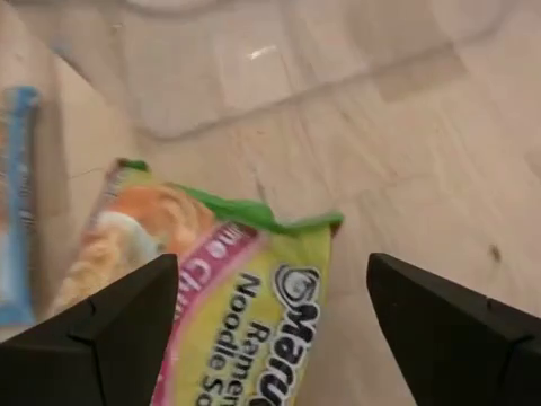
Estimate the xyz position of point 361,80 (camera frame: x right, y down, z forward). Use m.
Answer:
(0.051, -0.070, 0.215)

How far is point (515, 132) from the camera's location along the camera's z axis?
195 mm

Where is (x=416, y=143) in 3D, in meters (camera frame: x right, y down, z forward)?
(0.076, -0.031, 0.198)

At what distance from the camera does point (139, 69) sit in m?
0.234

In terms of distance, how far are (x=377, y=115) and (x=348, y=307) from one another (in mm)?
104

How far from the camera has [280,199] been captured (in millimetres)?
194

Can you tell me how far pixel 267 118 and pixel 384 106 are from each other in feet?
0.213

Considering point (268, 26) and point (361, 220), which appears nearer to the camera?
point (361, 220)

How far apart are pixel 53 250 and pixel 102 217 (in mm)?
68

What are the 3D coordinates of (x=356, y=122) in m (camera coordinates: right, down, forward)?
(0.047, -0.044, 0.206)

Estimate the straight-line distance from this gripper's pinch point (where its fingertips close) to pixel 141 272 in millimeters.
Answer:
39

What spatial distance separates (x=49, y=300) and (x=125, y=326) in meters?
0.152

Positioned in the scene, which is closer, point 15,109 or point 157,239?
point 157,239

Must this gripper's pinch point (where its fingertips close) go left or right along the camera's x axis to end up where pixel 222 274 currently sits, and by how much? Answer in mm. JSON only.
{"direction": "left", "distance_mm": 20}

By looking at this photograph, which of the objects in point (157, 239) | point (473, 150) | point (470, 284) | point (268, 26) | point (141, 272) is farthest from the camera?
point (268, 26)

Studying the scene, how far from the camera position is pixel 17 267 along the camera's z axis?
0.554ft

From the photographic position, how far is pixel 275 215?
191 millimetres

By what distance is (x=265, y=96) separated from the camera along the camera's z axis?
0.712 ft

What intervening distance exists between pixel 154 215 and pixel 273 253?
53 mm

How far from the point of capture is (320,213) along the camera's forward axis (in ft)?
0.621

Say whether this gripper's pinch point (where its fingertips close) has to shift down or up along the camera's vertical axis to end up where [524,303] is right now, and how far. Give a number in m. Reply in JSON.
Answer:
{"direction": "down", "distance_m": 0.025}

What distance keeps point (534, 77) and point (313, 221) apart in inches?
5.58

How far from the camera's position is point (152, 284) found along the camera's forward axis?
81 millimetres

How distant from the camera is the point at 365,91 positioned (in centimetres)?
21.2

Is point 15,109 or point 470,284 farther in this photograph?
point 15,109

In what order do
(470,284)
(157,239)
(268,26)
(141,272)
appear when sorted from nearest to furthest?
(141,272) → (157,239) → (470,284) → (268,26)

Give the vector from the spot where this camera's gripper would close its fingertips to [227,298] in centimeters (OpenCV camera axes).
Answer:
(-1.8, 1.9, 3.6)
